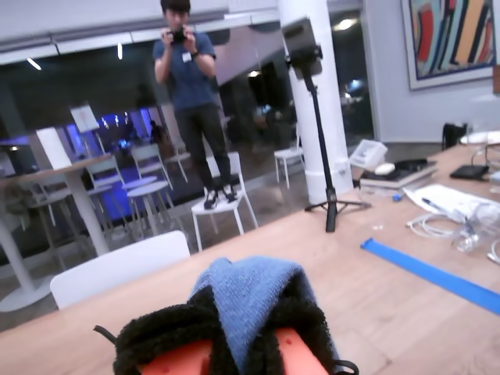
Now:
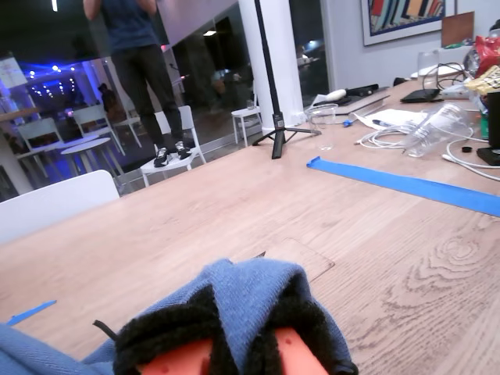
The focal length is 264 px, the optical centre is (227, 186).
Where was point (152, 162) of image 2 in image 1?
[202, 204]
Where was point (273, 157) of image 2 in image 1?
[326, 230]
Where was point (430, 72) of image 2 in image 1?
[479, 140]
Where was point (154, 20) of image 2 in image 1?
[211, 80]
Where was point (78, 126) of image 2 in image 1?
[135, 162]
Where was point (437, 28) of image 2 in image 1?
[488, 75]
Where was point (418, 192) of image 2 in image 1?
[464, 294]
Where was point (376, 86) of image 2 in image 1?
[424, 160]
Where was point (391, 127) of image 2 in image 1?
[440, 212]
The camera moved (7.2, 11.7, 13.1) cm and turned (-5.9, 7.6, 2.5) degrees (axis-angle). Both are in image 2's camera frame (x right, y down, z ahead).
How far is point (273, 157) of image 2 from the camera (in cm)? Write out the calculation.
Same point in image 1: (326, 230)
Lens distortion: small
With the camera's turn undone = (326, 230) rotated by (5.9, -7.6, -2.5) degrees = (288, 198)
Shift in y = 198 - 157 = 41 px
Pixels from centre = 198 - 186 = 12 px
Depth = (focal length · move down - pixels from centre · move ahead) / shift = (264 · 11.7 - 12 · 13.1) / 41 = (3088.8 - 157.2) / 41 = 2931.6 / 41 = 71.5 cm
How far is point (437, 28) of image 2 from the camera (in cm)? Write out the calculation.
Same point in image 1: (488, 75)
Lens distortion: too large to triangulate
Depth ≈ 283.1 cm
